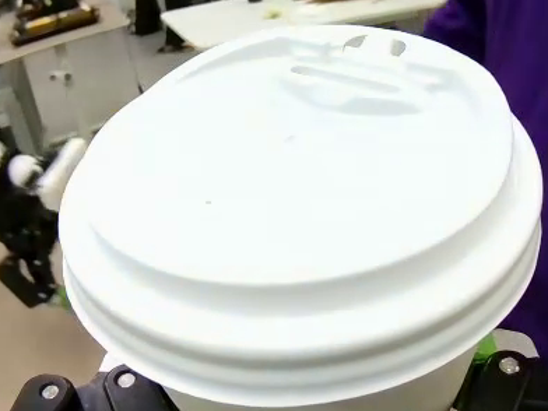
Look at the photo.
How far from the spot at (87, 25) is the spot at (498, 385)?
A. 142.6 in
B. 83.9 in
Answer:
B.
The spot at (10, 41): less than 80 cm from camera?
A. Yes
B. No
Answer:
B.
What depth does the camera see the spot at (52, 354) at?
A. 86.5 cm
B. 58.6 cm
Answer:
B.
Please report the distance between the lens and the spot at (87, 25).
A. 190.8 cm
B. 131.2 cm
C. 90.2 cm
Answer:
A.
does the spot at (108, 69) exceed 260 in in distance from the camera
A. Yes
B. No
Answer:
B.
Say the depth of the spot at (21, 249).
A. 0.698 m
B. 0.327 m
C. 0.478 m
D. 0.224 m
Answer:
C.
